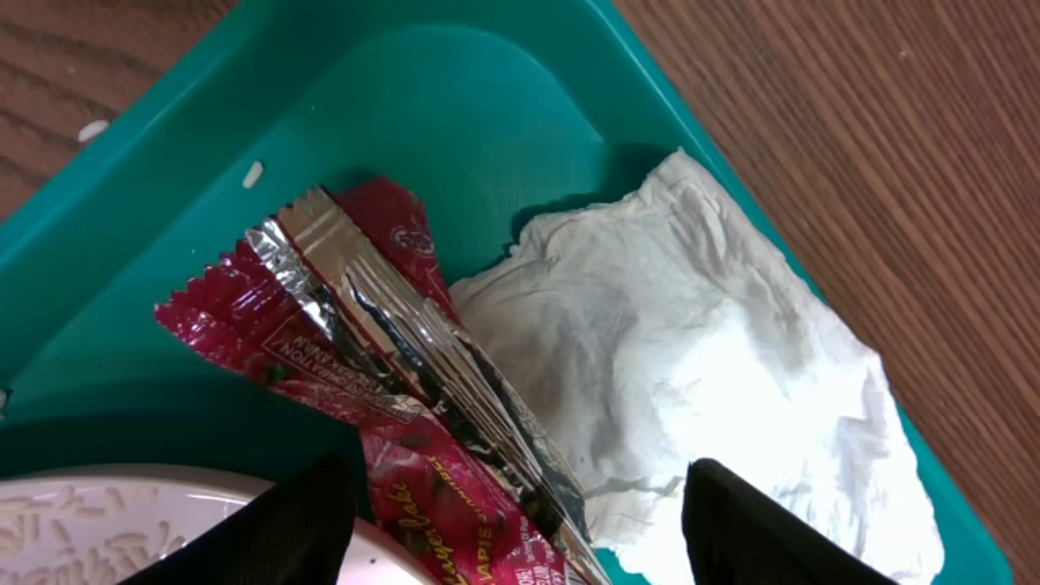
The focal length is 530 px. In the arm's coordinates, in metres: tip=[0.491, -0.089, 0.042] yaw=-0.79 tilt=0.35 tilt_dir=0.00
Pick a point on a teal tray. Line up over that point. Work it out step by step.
Teal tray: at (504, 103)
Spot straight below the gripper: (515, 479)
Gap right in the image ≈ 0.007 m, ignoring height (the point only appears left of the landing spot because of the viewpoint)
Gap up in the image ≈ 0.071 m
Image right, in the arm's axes = (cos(yaw), sin(yaw)) = (cos(-0.79), sin(-0.79)) = (0.704, -0.710)
Image up, in the arm's axes = (-sin(yaw), cos(yaw)) = (0.710, 0.704)
Move = gap right × image right + gap up × image up = 0.007 × (0.704, -0.710) + 0.071 × (0.710, 0.704) = (0.055, 0.045) m
New position = tip + move = (0.491, -0.089) + (0.055, 0.045) = (0.546, -0.044) m
Length of the move = √(0.055² + 0.045²) = 0.071 m
Lined up already (within 0.02 m)? 0.071 ≥ 0.02, so no
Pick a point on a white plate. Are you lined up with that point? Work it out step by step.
White plate: at (95, 520)
Spot straight below the gripper: (515, 479)
Gap right in the image ≈ -0.083 m
Gap up in the image ≈ -0.017 m
Image right, in the arm's axes = (cos(yaw), sin(yaw)) = (cos(-0.79), sin(-0.79)) = (0.704, -0.710)
Image up, in the arm's axes = (-sin(yaw), cos(yaw)) = (0.710, 0.704)
Move = gap right × image right + gap up × image up = -0.083 × (0.704, -0.710) + (-0.017) × (0.710, 0.704) = (-0.071, 0.047) m
New position = tip + move = (0.491, -0.089) + (-0.071, 0.047) = (0.420, -0.042) m
Length of the move = √((-0.071)² + 0.047²) = 0.085 m
Lined up (within 0.02 m)? 0.085 ≥ 0.02, so no
